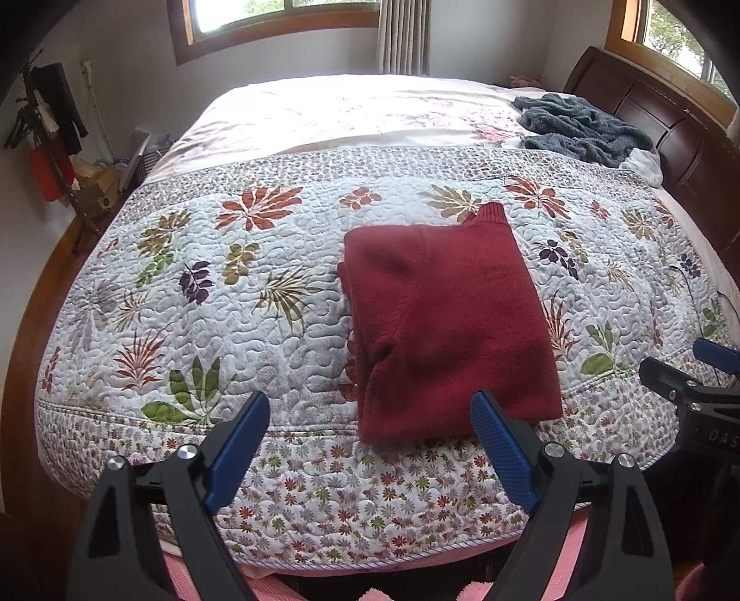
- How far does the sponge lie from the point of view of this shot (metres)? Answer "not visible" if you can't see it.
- not visible
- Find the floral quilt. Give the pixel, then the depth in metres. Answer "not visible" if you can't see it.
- (231, 296), 0.357m
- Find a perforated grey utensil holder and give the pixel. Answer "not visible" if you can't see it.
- not visible
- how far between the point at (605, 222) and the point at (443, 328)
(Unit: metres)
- ~0.570m
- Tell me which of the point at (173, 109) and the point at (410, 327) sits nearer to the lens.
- The point at (410, 327)
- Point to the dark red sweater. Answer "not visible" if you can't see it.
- (443, 318)
